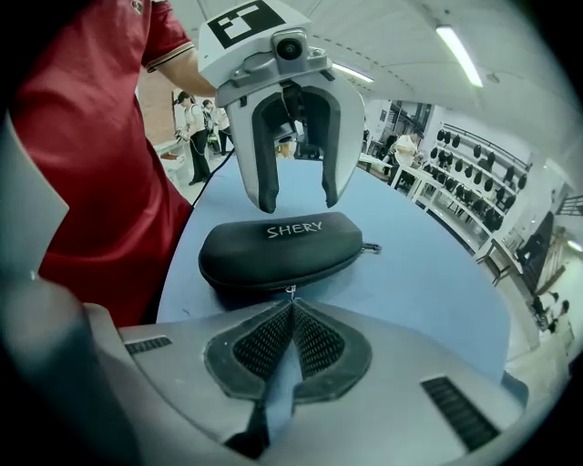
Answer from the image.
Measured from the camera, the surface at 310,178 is 40.1 centimeters away.
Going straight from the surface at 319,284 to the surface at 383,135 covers 667.1 centimeters.
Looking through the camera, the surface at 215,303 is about 11.9 centimeters away.
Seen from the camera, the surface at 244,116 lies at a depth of 8.5 centimeters.
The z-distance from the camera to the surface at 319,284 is 15.1 centimeters.
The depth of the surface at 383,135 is 422.3 centimeters.
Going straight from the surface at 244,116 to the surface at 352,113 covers 8.2 centimeters.
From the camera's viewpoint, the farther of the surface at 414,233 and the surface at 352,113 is the surface at 414,233.
